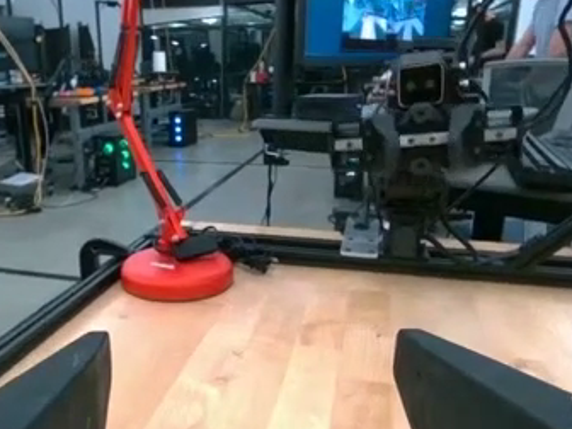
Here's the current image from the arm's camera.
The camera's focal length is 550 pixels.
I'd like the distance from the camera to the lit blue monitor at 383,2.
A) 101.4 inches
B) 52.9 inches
B

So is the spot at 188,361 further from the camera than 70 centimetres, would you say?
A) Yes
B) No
B

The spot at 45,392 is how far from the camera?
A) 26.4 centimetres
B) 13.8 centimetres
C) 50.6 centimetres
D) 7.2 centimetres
D

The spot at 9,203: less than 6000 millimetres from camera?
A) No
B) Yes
B

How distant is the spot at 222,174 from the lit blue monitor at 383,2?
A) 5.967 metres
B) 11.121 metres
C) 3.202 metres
C

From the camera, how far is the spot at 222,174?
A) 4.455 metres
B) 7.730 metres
A

